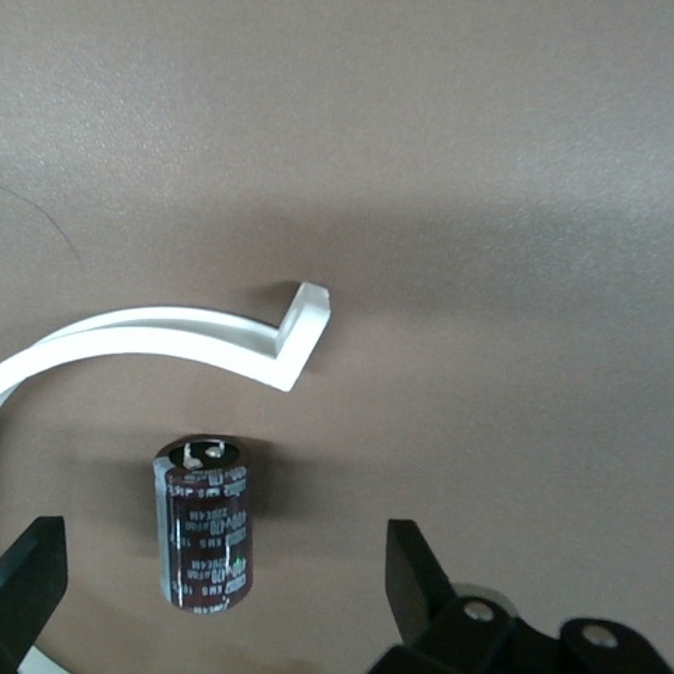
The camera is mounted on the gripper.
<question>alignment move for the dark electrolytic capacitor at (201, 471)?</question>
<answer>Left by 0.6 cm, up by 2.6 cm.</answer>
